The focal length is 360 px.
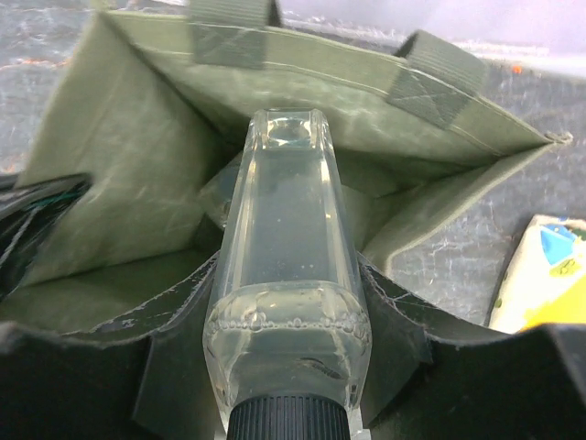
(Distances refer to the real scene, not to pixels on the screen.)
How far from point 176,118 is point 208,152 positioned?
0.244 feet

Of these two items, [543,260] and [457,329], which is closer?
[457,329]

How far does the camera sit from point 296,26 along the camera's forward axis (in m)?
0.47

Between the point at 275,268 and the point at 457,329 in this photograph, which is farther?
the point at 275,268

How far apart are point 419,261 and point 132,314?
0.43m

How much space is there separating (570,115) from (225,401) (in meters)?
0.57

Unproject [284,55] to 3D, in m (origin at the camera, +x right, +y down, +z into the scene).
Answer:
(-0.004, -0.085, 0.184)

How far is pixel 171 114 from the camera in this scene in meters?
0.26

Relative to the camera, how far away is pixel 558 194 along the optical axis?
0.46 metres

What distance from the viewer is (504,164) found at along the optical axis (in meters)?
0.20

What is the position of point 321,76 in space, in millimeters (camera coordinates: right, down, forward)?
(16, -78, 191)

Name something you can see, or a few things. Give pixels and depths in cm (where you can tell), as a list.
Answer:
- clear square bottle [286,266]
- canvas bag [128,156]: 24.0 cm

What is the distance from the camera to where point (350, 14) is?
0.44 meters

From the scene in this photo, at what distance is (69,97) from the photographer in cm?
18.0

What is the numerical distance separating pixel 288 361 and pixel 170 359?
0.03 metres

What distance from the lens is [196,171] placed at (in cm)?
33.9

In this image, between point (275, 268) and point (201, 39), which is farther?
point (201, 39)

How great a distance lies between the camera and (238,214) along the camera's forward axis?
0.13 m
